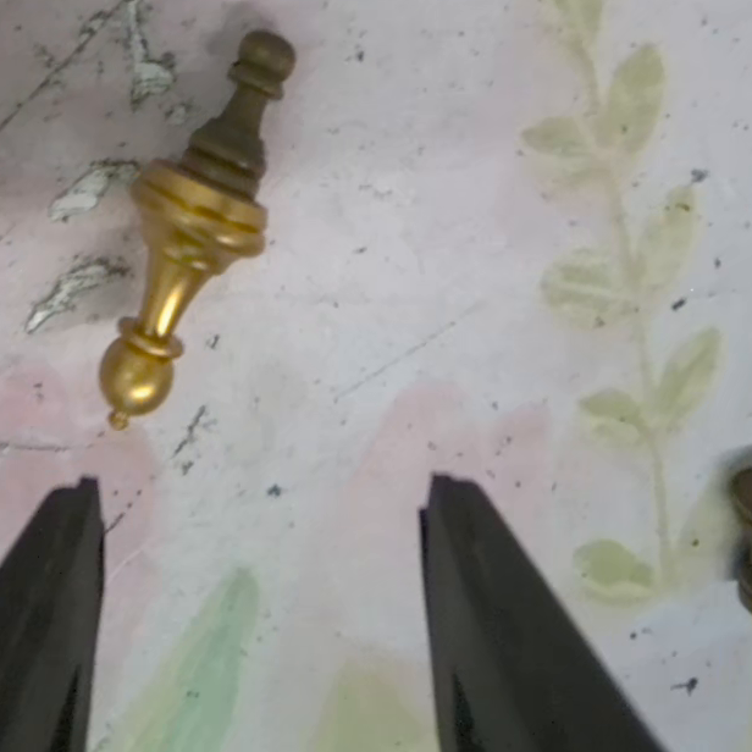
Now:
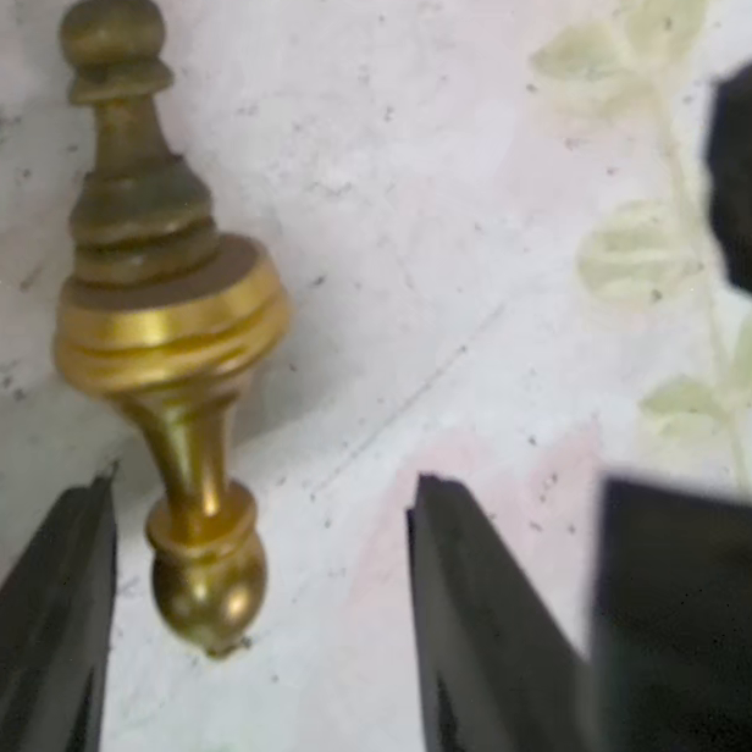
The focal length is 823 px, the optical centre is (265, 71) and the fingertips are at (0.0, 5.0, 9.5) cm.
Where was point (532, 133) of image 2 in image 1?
[518, 184]
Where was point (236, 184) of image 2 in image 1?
[318, 175]
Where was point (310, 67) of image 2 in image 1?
[375, 111]
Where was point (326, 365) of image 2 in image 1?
[357, 309]
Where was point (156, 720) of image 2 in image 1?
[210, 526]
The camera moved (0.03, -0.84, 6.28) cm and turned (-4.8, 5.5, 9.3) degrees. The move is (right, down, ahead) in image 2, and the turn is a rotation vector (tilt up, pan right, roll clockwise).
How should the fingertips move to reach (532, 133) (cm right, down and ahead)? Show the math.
Match in image 1: (518, 184)
Lens distortion: small
With the camera's turn undone = (518, 184) rotated by (4.8, -5.5, -9.3) degrees = (442, 78)
Disparity in x = 442 - 532 = -90 px
Pixels from centre = 442 - 265 = 177 px
Depth = (focal length · move right - pixels from centre · move ahead) / disparity = (823 · 0.03 - 177 · 6.28) / (-90) = (24.69 - 1111.56) / (-90) = -1086.87 / (-90) = 12.1 cm
Right of the camera = (x - centre x) · depth / focal length = (532 - 265) · 12.1 / 823 = 3.9 cm
Down from the camera = (y - centre y) · depth / focal length = (133 - 71) · 12.1 / 823 = 0.9 cm
Offset = (right, down, depth) - fingertips = (3.9, 0.9, 12.1) - (0.0, 5.0, 9.5) = (3.9, -4.1, 2.6) cm
Would closing now pinch that exact spot? no
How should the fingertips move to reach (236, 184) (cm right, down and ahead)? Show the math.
Match in image 1: (318, 175)
Lens distortion: small
With the camera's turn undone = (318, 175) rotated by (4.8, -5.5, -9.3) degrees = (250, 102)
Disparity in y = 102 - 184 = -82 px
Pixels from centre = 102 - 71 = 31 px
Depth = (focal length · move down - pixels from centre · move ahead) / disparity = (823 · (-0.84) - 31 · 6.28) / (-82) = (-691.32 - 194.68) / (-82) = -886 / (-82) = 10.8 cm
Right of the camera = (x - centre x) · depth / focal length = (236 - 265) · 10.8 / 823 = -0.4 cm
Down from the camera = (y - centre y) · depth / focal length = (184 - 71) · 10.8 / 823 = 1.5 cm
Offset = (right, down, depth) - fingertips = (-0.4, 1.5, 10.8) - (0.0, 5.0, 9.5) = (-0.4, -3.5, 1.3) cm
Would closing now pinch that exact spot? no
